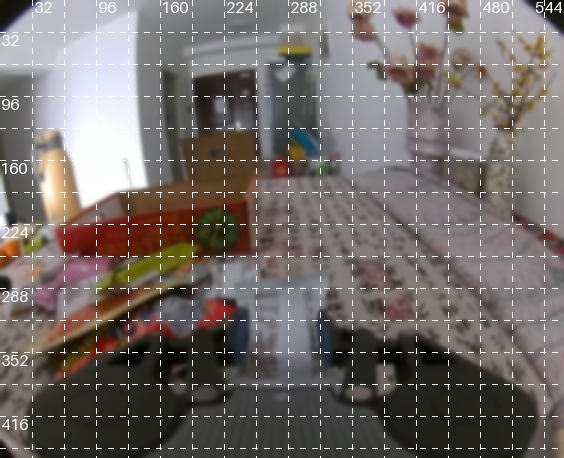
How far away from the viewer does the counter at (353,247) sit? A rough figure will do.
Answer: 0.33m
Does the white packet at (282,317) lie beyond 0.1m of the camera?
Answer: Yes
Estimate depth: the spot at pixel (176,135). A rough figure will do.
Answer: 3.61m
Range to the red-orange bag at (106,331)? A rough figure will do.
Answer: 0.16m
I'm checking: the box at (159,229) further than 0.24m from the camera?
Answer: Yes
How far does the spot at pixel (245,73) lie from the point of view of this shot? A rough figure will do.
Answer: 3.93m
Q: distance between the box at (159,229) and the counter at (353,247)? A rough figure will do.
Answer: 0.25m
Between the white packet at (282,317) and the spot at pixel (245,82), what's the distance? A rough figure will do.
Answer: 5.05m
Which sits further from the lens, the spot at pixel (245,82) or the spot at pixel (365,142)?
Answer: The spot at pixel (245,82)
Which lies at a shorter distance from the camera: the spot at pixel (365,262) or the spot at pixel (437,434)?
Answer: The spot at pixel (437,434)
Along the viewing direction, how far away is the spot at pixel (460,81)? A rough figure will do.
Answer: 0.33m
